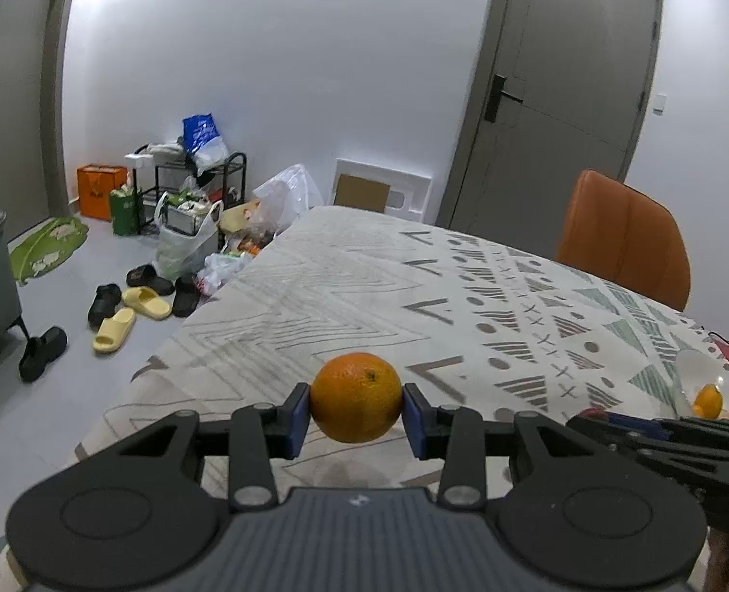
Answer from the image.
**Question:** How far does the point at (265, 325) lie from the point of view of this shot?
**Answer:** 25 cm

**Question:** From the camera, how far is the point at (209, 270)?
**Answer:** 139 cm

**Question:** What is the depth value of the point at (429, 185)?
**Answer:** 160 cm

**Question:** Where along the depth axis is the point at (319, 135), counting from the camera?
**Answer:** 157 cm

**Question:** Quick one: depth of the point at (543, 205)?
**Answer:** 156 cm

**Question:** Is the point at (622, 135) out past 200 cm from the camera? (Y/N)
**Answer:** N

